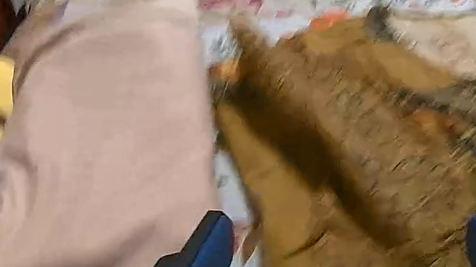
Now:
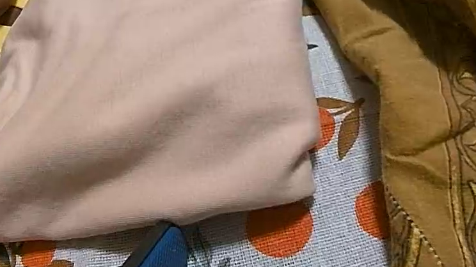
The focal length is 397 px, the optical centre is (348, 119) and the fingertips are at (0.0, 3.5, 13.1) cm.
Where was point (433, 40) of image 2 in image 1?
[308, 168]
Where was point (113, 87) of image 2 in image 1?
[90, 218]
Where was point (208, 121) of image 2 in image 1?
[155, 245]
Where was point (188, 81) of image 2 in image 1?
[140, 217]
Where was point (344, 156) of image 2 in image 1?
[246, 262]
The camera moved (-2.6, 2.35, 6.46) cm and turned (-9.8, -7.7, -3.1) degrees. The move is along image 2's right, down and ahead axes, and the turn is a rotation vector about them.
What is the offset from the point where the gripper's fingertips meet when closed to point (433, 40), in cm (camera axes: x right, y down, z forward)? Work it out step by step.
In image 1: (308, 168)
Lens distortion: small
Corrected for the turn = (308, 168) rotated by (9.8, 7.7, 3.1) degrees = (361, 99)
Parallax in x = 361 - 433 = -72 px
Pixels from centre = 361 - 348 = 13 px
Depth = (focal length · move right - pixels from centre · move ahead) / parallax = (397 · (-2.6) - 13 · 6.46) / (-72) = (-1032.2 - 83.98) / (-72) = -1116.18 / (-72) = 15.5 cm
Right of the camera = (x - centre x) · depth / focal length = (433 - 348) · 15.5 / 397 = 3.3 cm
Down from the camera = (y - centre y) · depth / focal length = (40 - 119) · 15.5 / 397 = -3.1 cm
From the fingertips = (right, down, depth) - fingertips = (3.3, -3.1, 15.5) - (0.0, 3.5, 13.1) = (3.3, -6.6, 2.4) cm
If I closed now, would that point be between the fingertips? no
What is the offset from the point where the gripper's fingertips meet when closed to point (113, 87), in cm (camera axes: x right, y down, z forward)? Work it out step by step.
In image 1: (90, 218)
Lens distortion: too large to triangulate
Estimated depth ≈ 11.2 cm
Right of the camera ≈ -7.6 cm
Down from the camera ≈ -1.0 cm
From the fingertips = (right, down, depth) - fingertips = (-7.6, -1.0, 11.2) - (0.0, 3.5, 13.1) = (-7.6, -4.5, -1.9) cm
If I closed now, would that point be between the fingertips? no
